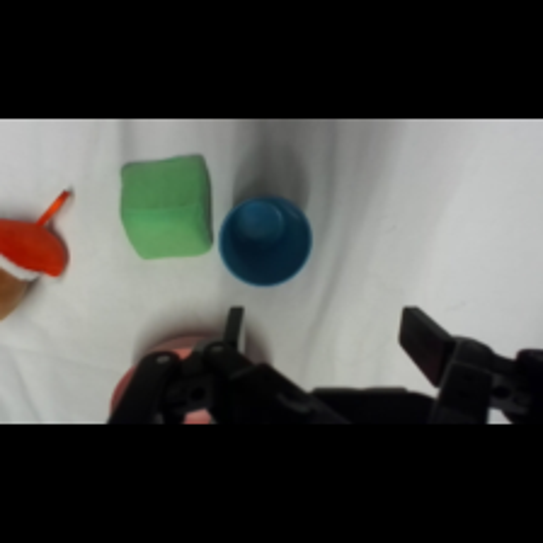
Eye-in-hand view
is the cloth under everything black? No, it's white.
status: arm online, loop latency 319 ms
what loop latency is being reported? The reported loop latency is 319 ms.
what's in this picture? A green block, a blue cup, an orange-red item and a pinkish round object sit on a white cloth, with black gripper fingers at the bottom.
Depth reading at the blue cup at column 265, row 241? about 0.327 metres
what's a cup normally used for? Holding drinks.
